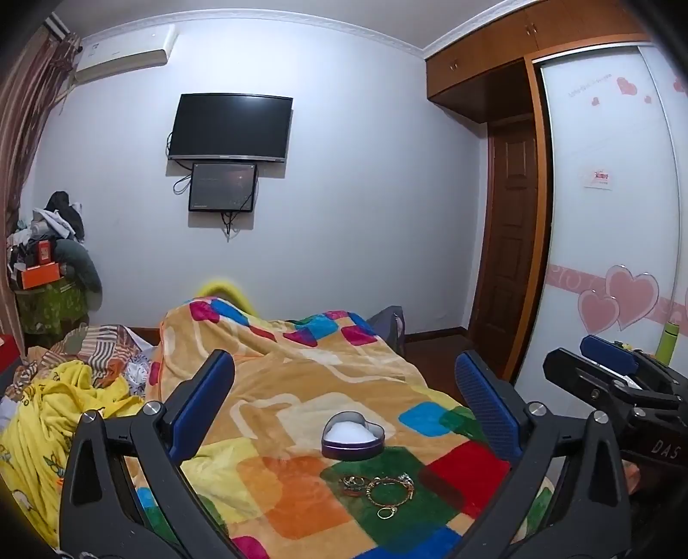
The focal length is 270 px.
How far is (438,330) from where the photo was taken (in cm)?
227.2

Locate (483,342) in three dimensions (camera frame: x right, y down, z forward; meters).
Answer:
(1.242, 0.580, 2.086)

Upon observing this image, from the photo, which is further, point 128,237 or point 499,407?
point 128,237

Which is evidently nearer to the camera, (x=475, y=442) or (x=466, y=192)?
(x=475, y=442)

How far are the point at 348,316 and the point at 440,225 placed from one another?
4.490 ft

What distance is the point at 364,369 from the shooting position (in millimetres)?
782

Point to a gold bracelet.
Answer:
[389, 491]

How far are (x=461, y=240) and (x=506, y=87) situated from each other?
1.361m

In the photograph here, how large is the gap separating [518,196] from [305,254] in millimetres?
1718

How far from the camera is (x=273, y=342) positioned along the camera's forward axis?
76.5cm

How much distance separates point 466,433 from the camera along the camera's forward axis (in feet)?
1.261

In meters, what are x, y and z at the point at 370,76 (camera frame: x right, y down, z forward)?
(0.193, -1.498, 1.549)

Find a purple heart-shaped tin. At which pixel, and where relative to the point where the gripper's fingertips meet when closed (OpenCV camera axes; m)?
(353, 437), offset (0.014, 0.222, 0.240)

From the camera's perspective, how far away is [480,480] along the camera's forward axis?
26.6 centimetres

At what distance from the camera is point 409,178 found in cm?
183.4

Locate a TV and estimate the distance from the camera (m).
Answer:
[230,127], 1.267 m

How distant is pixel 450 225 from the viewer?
2.062 m

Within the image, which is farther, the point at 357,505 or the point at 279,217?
the point at 279,217

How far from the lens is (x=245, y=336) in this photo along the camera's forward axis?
29.28 inches

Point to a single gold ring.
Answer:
[387,512]

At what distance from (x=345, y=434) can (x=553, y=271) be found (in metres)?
1.202

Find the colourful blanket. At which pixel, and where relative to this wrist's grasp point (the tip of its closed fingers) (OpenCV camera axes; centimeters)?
[301, 379], offset (-9.2, 18.2, 40.1)
